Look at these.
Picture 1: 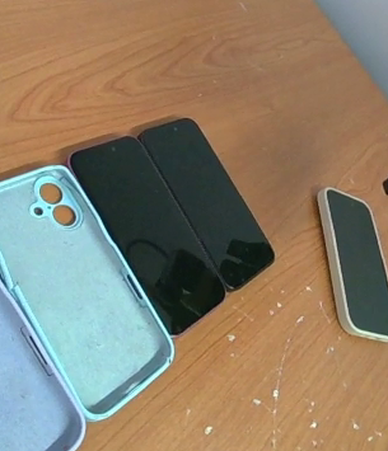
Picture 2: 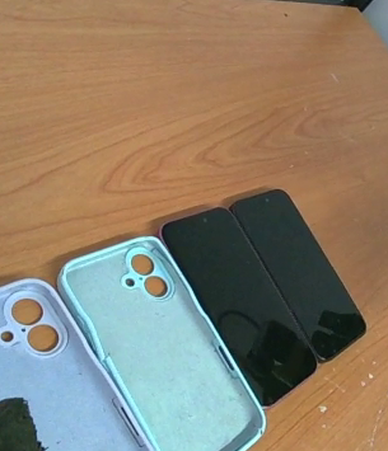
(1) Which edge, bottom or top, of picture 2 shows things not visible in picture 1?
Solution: Top.
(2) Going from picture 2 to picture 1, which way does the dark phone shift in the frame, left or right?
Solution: Left.
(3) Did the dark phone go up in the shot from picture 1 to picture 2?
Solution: No.
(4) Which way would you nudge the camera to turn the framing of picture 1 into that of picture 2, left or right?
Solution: Left.
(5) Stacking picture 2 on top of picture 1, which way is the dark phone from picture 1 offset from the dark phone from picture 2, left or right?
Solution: Left.
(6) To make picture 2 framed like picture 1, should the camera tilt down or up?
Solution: Down.
